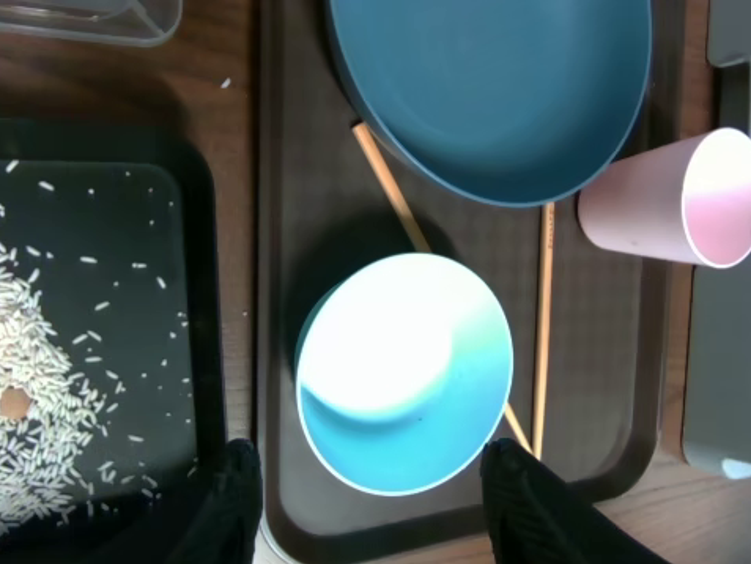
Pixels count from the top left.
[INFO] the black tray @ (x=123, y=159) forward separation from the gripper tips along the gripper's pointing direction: 16.5 cm
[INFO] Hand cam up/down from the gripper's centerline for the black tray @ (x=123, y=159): up
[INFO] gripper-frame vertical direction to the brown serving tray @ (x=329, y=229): down
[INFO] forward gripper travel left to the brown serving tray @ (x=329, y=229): 19.3 cm
